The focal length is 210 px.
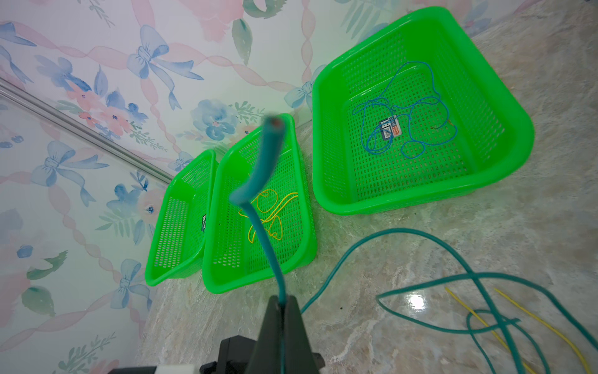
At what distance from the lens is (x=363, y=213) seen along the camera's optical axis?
0.372 metres

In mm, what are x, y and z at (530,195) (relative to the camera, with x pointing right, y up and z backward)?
(326, -11, -278)

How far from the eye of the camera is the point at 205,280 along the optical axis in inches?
16.84

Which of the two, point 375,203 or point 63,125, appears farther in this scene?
point 63,125

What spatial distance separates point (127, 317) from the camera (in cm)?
68.1

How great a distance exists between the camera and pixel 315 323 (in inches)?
14.30

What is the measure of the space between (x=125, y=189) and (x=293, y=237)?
0.693 metres

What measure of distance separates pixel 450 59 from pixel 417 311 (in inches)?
15.16

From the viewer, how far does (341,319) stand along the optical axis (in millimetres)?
341

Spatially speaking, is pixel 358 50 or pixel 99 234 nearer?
pixel 358 50

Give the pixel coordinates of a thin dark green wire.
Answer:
(270,254)

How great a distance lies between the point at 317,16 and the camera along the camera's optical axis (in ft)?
1.442

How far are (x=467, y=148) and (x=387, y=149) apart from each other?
0.408ft

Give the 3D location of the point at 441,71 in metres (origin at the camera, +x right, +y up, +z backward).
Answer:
(0.297, 0.205, -0.397)

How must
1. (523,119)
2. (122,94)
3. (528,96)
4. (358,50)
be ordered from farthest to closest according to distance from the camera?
(122,94), (358,50), (528,96), (523,119)

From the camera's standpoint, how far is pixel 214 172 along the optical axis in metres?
0.626

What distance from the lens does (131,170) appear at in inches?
31.97

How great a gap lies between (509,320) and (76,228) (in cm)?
98.2
